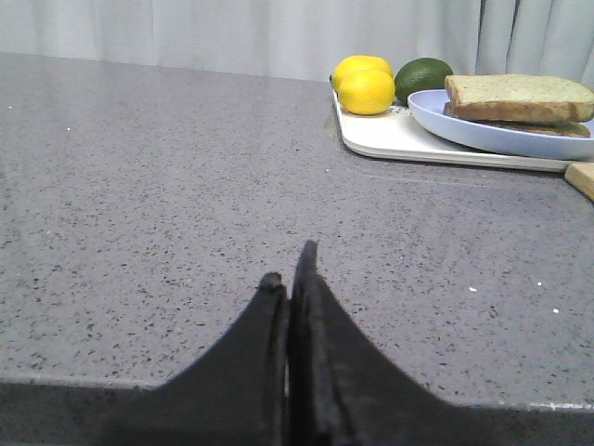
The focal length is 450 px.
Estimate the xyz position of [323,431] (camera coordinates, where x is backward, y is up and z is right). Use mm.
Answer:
(-65, -33, 4)

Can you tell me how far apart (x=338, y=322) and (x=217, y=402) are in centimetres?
3.5

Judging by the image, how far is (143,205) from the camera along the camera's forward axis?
318 millimetres

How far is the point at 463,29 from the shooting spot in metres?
0.723

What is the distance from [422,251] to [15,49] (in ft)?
2.466

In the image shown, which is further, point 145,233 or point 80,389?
point 145,233

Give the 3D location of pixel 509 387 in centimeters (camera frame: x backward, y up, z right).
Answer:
(-19.8, -8.0, 9.1)

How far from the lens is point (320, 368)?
0.076 meters

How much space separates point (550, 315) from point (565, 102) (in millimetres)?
284

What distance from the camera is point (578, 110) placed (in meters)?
0.445

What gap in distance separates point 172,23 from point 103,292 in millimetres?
591

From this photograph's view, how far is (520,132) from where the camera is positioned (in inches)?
16.22

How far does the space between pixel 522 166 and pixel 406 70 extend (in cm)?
23.3

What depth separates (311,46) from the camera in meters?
0.743

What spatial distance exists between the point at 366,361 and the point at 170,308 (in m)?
0.167

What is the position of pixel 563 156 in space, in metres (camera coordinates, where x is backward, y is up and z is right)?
(-0.425, 0.042, 0.246)

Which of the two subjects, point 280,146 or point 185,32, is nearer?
point 280,146

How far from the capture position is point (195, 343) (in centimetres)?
20.6

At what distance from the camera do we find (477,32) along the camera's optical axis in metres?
0.719

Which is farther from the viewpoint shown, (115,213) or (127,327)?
(115,213)

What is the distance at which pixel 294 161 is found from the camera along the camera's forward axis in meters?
0.420

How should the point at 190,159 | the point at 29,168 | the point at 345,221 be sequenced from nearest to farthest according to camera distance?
the point at 345,221 → the point at 29,168 → the point at 190,159

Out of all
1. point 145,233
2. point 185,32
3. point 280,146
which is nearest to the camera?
point 145,233
